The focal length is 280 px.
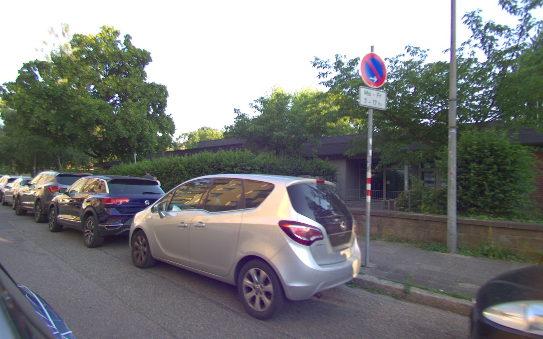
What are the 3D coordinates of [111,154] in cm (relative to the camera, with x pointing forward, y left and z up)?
(2306, 1272, 112)

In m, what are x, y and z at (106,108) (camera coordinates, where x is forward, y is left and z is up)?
(18.38, 10.47, 3.79)

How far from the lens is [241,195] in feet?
11.5

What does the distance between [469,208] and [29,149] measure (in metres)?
36.0

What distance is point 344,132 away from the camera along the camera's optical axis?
1474 centimetres

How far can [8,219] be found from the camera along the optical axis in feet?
32.4

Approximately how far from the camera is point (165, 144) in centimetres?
2358

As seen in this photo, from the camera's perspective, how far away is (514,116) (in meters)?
8.43

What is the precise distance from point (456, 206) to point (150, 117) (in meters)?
22.4

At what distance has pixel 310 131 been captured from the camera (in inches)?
555

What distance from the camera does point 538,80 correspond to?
27.9 ft

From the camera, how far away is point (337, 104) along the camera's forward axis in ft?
29.6

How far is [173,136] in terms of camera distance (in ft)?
87.2

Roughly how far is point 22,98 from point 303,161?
18153 mm

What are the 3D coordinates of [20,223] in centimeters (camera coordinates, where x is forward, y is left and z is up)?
(909, 795, -172)

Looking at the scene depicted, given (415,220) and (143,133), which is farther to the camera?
(143,133)

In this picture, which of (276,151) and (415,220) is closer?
(415,220)

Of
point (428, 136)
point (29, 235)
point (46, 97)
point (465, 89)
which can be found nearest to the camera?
point (29, 235)

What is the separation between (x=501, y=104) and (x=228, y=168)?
885cm

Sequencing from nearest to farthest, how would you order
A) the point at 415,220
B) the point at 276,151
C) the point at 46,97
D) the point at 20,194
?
the point at 415,220 < the point at 20,194 < the point at 276,151 < the point at 46,97

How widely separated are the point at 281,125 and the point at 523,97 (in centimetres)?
899

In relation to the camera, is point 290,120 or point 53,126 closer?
point 290,120

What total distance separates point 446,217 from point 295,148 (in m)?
8.73
